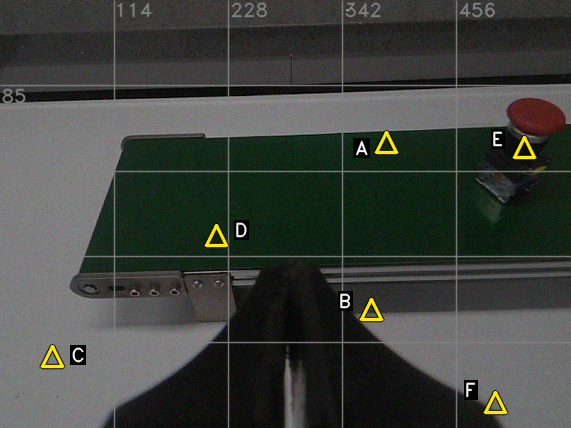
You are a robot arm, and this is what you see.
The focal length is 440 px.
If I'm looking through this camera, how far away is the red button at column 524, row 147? 31.4 cm.
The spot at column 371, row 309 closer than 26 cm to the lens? No.
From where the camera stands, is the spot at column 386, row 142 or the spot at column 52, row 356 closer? The spot at column 52, row 356.
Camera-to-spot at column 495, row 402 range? 31.2 cm.
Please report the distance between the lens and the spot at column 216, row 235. 33.3 cm.
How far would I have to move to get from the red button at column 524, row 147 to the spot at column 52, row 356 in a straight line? 38.7 cm.
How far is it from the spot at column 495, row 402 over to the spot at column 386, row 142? 22.3 cm.
